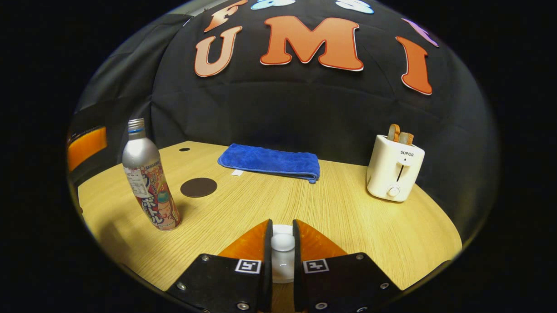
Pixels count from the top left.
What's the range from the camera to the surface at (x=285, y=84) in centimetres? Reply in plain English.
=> The surface at (x=285, y=84) is at a depth of 45 cm.
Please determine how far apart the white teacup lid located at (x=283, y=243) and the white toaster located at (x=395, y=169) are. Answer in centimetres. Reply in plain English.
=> In the real scene, the white teacup lid located at (x=283, y=243) and the white toaster located at (x=395, y=169) are separated by 30 cm, point to point.
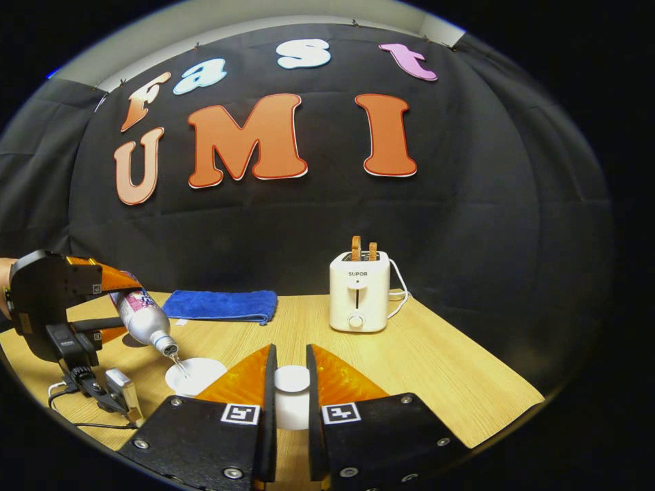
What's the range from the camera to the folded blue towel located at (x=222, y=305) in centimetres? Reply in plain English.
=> The folded blue towel located at (x=222, y=305) is at a depth of 52 cm.
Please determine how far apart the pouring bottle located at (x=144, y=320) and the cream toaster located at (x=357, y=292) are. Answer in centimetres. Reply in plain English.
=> In the real scene, the pouring bottle located at (x=144, y=320) and the cream toaster located at (x=357, y=292) are separated by 34 cm, point to point.
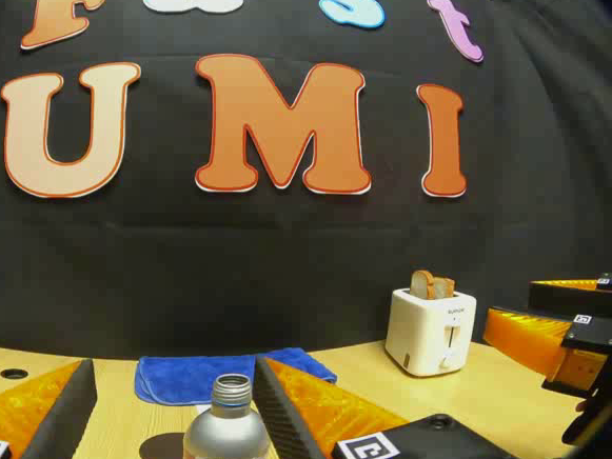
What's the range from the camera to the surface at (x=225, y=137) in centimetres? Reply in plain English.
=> The surface at (x=225, y=137) is at a depth of 57 cm.
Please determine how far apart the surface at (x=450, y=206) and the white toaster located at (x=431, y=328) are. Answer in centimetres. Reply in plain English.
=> In the real scene, the surface at (x=450, y=206) and the white toaster located at (x=431, y=328) are separated by 32 cm, point to point.
